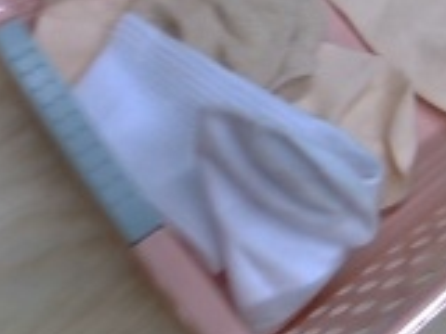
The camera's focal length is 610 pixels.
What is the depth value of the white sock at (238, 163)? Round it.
22 cm
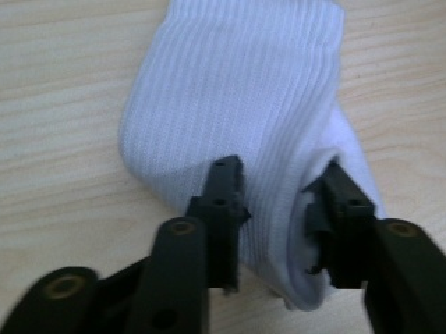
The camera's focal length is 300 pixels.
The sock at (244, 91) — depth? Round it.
10 cm
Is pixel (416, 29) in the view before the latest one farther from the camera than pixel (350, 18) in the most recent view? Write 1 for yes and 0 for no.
1
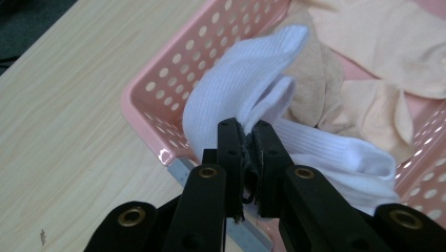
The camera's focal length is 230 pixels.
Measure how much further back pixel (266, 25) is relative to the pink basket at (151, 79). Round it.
7 cm
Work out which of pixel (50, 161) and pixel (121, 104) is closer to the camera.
Pixel (121, 104)
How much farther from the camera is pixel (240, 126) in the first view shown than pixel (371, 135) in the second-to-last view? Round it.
9 cm
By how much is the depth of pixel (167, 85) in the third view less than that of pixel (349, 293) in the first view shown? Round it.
6 cm
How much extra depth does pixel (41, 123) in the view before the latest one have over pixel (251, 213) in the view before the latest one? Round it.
3 cm
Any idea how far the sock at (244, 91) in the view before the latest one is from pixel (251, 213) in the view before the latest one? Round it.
4 cm
